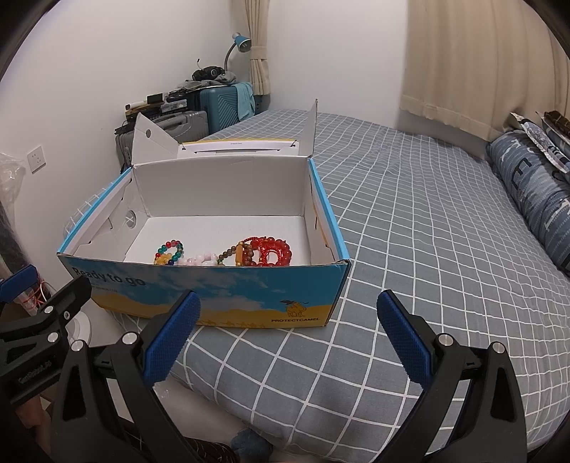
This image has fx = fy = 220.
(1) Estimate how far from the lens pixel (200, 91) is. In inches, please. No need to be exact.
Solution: about 36 in
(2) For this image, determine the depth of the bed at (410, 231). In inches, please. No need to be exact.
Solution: about 16 in
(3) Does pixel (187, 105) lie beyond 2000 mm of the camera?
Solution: no
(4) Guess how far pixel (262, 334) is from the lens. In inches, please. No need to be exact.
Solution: about 9 in
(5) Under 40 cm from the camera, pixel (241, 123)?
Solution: no
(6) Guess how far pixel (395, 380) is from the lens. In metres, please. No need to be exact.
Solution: about 0.17 m
